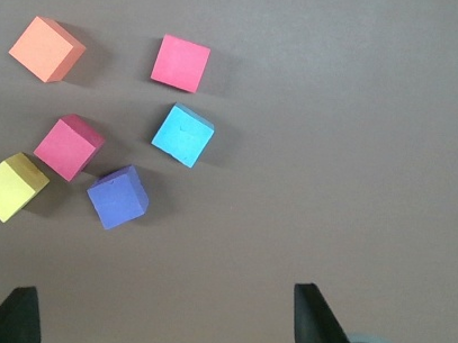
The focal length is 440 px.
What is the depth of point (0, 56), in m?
0.60
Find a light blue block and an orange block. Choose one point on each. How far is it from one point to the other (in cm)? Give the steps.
Light blue block: at (185, 133), depth ≈ 55.7 cm
Orange block: at (47, 48), depth ≈ 53.8 cm
Difference across the image ≈ 19.9 cm
Depth difference = 55.7 - 53.8 = 1.9 cm
Straight-line distance = √(difference across the image² + depth difference²) = √(19.9² + 1.9²) = 20.0 cm
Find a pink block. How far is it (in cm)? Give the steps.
Pixel: (72, 142)
Edges: (52, 167), (87, 124)
Span in the image = √((87 - 52)² + (167 - 124)²) = 55 px
Real span ≈ 7.3 cm
Distance from the camera = focal length · real span / span in the image = 440 · 7.3 / 55 = 58.4 cm
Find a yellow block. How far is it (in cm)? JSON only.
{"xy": [15, 181], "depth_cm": 56.9}
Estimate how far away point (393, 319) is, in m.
0.65
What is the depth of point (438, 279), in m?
0.64
